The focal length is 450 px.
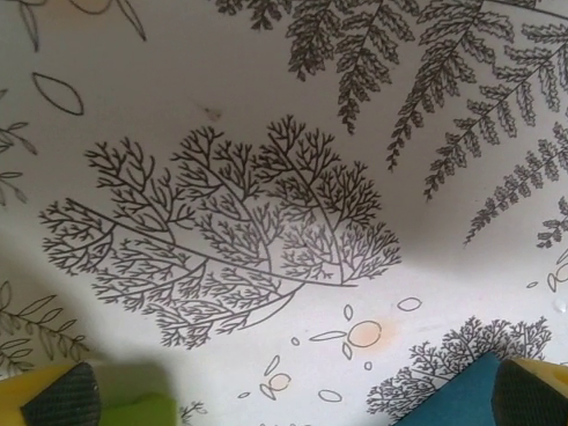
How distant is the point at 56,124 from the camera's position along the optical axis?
0.260 feet

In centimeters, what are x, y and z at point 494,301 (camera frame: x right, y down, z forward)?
(5.7, 2.4, 12.1)

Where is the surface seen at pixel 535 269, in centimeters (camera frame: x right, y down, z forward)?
(6.7, 1.5, 11.8)

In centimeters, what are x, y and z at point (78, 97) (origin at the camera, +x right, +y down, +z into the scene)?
(-3.6, -2.0, 7.8)

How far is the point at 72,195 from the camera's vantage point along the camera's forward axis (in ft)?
0.280

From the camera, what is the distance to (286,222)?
97 millimetres

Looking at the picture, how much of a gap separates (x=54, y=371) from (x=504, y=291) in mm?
109

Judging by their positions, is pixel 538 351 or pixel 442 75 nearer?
pixel 442 75

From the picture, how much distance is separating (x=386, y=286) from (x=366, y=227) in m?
0.019

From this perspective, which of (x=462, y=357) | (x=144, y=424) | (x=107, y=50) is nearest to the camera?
(x=107, y=50)

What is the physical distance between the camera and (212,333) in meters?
0.107

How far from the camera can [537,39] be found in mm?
90

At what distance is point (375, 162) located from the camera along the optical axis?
0.095 meters

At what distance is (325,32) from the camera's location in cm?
8.1

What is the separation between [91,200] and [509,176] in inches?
3.58

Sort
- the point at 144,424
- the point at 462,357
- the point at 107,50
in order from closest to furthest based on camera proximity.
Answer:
1. the point at 107,50
2. the point at 144,424
3. the point at 462,357

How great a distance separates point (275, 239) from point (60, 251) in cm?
4.4

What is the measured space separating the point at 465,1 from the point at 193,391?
10.7 centimetres

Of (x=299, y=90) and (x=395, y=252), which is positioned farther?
(x=395, y=252)

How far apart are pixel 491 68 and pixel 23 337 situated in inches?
4.47

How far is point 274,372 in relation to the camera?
4.58 inches

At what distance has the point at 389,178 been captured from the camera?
0.320 ft

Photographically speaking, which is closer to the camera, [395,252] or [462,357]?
[395,252]
